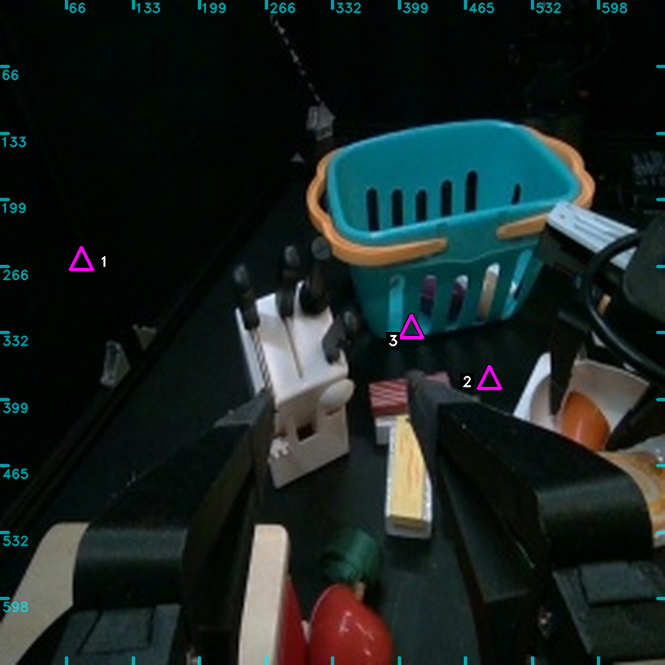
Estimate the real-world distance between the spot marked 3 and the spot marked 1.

approximately 337 mm

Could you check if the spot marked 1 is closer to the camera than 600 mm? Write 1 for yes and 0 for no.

1

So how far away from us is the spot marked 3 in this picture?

approximately 427 mm

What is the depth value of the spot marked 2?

approximately 402 mm

